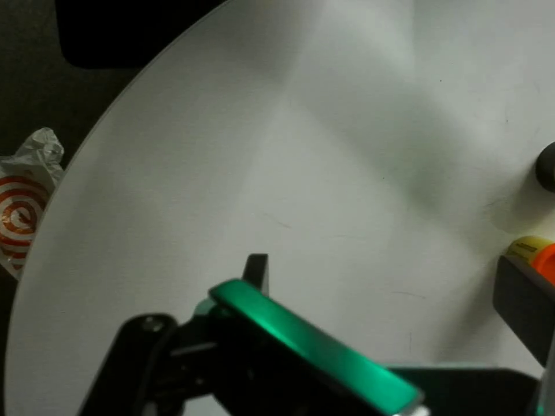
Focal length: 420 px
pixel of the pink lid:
can't see any pink lid
